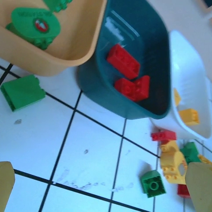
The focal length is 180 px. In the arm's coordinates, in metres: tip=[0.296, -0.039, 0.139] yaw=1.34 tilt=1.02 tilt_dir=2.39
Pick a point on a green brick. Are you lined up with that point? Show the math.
Green brick: pixel (23, 91)
Going straight down, the gripper lands at: (23, 172)
Gap right in the image ≈ -0.018 m
Gap up in the image ≈ 0.086 m
Image right, in the arm's axes = (cos(yaw), sin(yaw)) = (cos(1.34), sin(1.34)) = (0.229, 0.973)
Image up, in the arm's axes = (-sin(yaw), cos(yaw)) = (-0.973, 0.229)
Move = gap right × image right + gap up × image up = -0.018 × (0.229, 0.973) + 0.086 × (-0.973, 0.229) = (-0.088, 0.002) m
Goal = tip + move = (0.296, -0.039) + (-0.088, 0.002) = (0.208, -0.037) m
Length of the move = √((-0.088)² + 0.002²) = 0.088 m
Lined up (within 0.02 m)? 0.088 ≥ 0.02, so no
